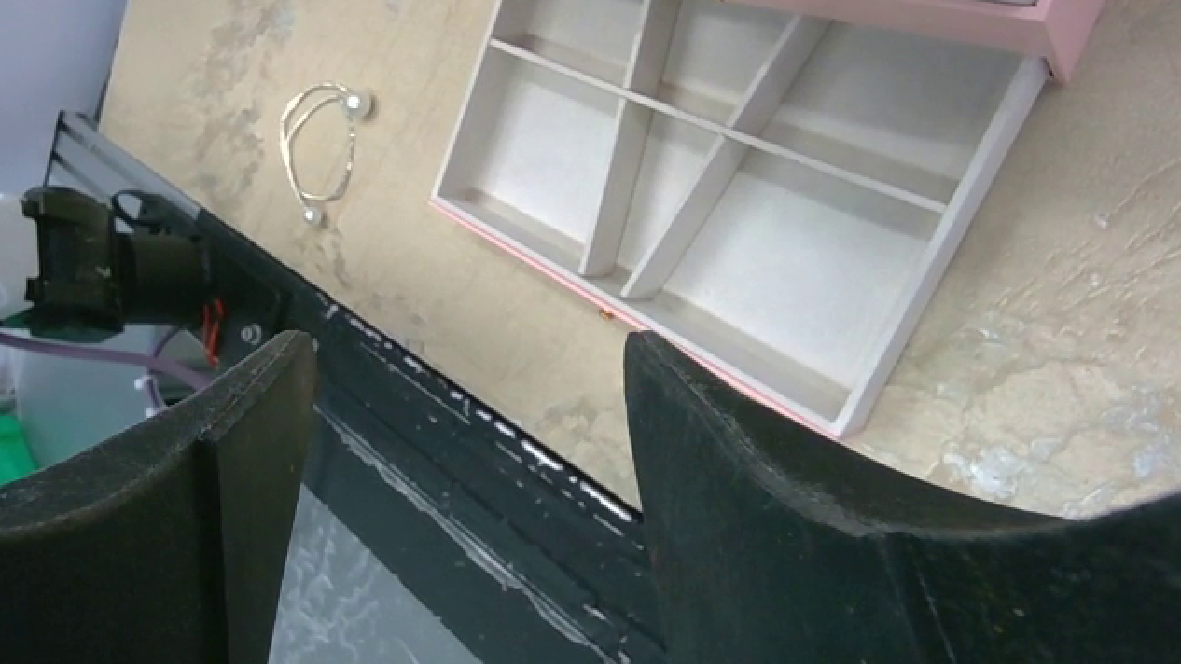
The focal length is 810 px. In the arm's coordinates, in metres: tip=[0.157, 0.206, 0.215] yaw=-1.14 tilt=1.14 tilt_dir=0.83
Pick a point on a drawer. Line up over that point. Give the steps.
Drawer: at (726, 159)
Spot straight below the gripper: (826, 342)
Gap right in the image ≈ -0.029 m
Gap up in the image ≈ 0.072 m
Image right, in the arm's axes = (cos(yaw), sin(yaw)) = (cos(-1.14), sin(-1.14)) = (0.418, -0.909)
Image up, in the arm's axes = (-sin(yaw), cos(yaw)) = (0.909, 0.418)
Move = gap right × image right + gap up × image up = -0.029 × (0.418, -0.909) + 0.072 × (0.909, 0.418) = (0.053, 0.056) m
Target = tip + move = (0.157, 0.206) + (0.053, 0.056) = (0.210, 0.262) m
Length of the move = √(0.053² + 0.056²) = 0.077 m
Already lined up (within 0.02 m)? 0.077 ≥ 0.02, so no
